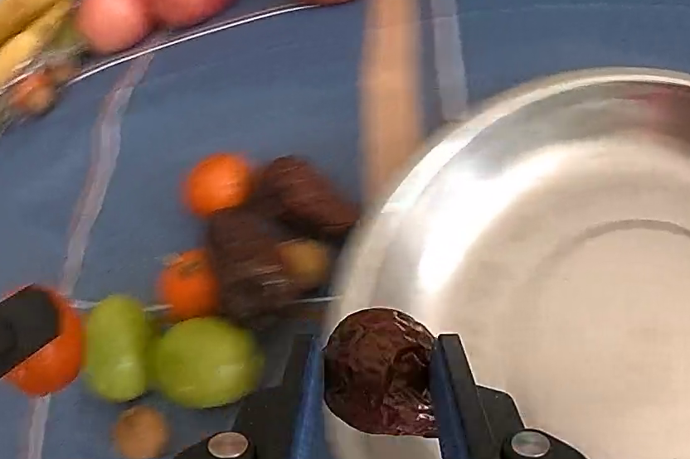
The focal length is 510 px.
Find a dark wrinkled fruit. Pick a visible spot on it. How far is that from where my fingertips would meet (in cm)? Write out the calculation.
Where the fingertips would meet: at (375, 358), depth ≈ 12.9 cm
Dark wrinkled fruit: at (375, 358), depth ≈ 11.9 cm
Forward = object depth - fingertip depth = 11.9 - 12.9 = -1.0 cm
Right of the fingertips ≈ 0.0 cm
Down from the fingertips ≈ -0.3 cm
Distance = √(forward² + right² + down²) = √((-1.0)² + 0.0² + (-0.3)²) = 1.0 cm
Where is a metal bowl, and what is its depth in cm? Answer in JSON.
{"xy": [643, 257], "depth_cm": 18.9}
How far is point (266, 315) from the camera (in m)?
0.190
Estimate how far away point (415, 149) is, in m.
0.241
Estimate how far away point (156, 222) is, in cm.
27.2
